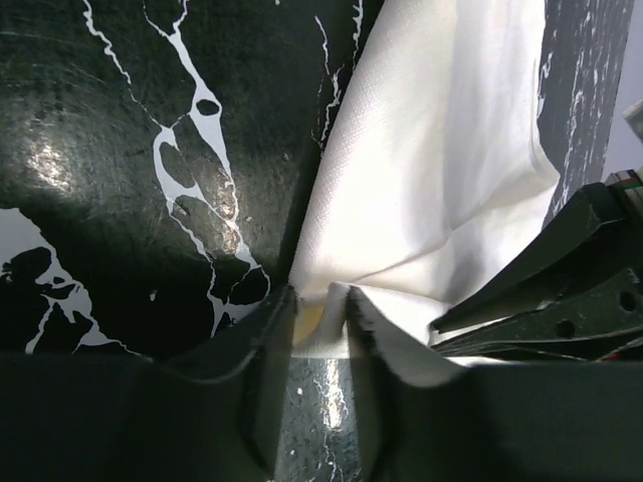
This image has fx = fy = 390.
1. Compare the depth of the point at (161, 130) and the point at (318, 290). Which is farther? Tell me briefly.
The point at (318, 290), by depth.
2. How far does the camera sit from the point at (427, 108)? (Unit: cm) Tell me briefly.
Around 19.1 cm.
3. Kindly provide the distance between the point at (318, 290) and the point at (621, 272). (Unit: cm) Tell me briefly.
Straight line: 11.9 cm.
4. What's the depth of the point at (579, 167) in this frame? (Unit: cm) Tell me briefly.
Looks like 50.6 cm.
